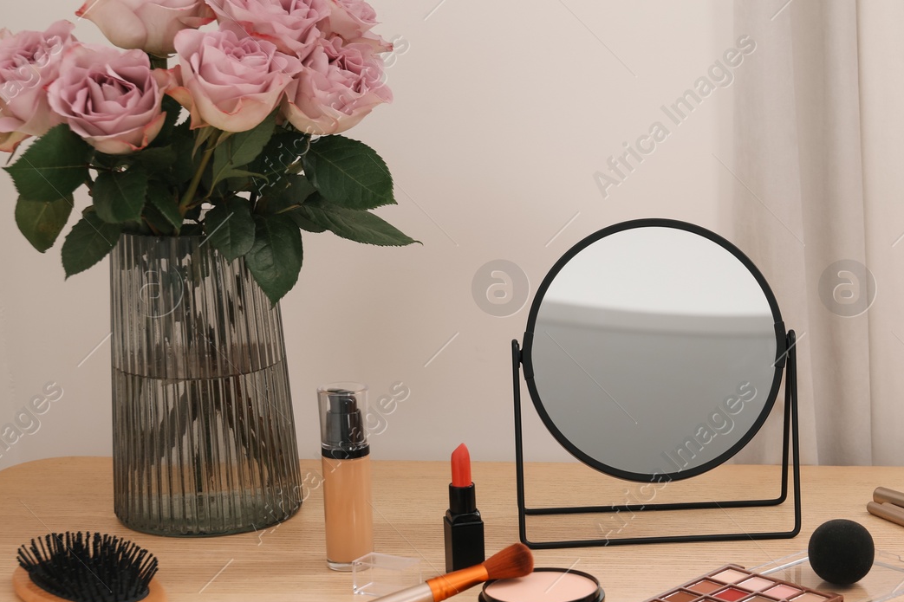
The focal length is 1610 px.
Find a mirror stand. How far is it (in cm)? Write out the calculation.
Pixel: (633, 508)
Endpoints: (517, 495), (796, 464)
Apparent size = √((796 - 517)² + (495 - 464)²) = 281 px
True size ≈ 19.9 cm
Depth = focal length × true size / apparent size = 1610 × 19.9 / 281 = 114.0 cm
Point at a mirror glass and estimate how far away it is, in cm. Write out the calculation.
Pixel: (653, 351)
Endpoints: (597, 467), (711, 231)
Apparent size = √((711 - 597)² + (467 - 231)²) = 262 px
True size ≈ 17.4 cm
Depth = focal length × true size / apparent size = 1610 × 17.4 / 262 = 106.9 cm
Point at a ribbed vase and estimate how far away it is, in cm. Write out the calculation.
Pixel: (198, 392)
Endpoints: (172, 237), (220, 534)
Apparent size = √((220 - 172)² + (534 - 237)²) = 301 px
True size ≈ 19.1 cm
Depth = focal length × true size / apparent size = 1610 × 19.1 / 301 = 102.2 cm
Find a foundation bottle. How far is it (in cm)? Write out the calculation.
Pixel: (345, 473)
Endpoints: (341, 383), (348, 570)
Apparent size = √((348 - 341)² + (570 - 383)²) = 187 px
True size ≈ 11.4 cm
Depth = focal length × true size / apparent size = 1610 × 11.4 / 187 = 98.1 cm
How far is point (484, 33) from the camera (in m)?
1.18
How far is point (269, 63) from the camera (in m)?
0.93
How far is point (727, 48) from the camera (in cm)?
115.8
